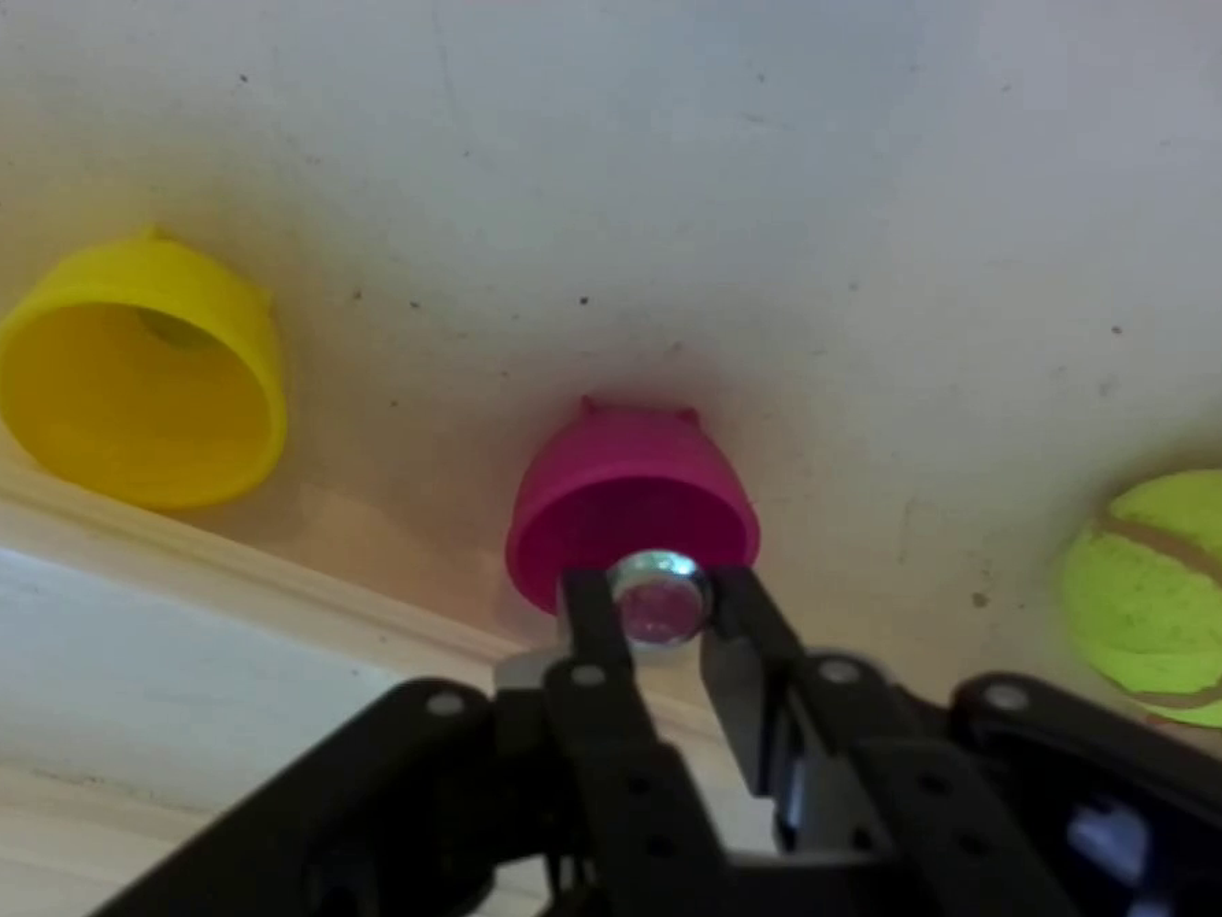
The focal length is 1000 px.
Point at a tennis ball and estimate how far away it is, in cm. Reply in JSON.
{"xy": [1208, 564], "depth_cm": 22.7}
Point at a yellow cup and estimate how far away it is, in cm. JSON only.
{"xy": [137, 347], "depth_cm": 22.2}
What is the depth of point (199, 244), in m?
0.22
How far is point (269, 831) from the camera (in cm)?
9.8
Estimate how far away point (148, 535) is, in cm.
20.3
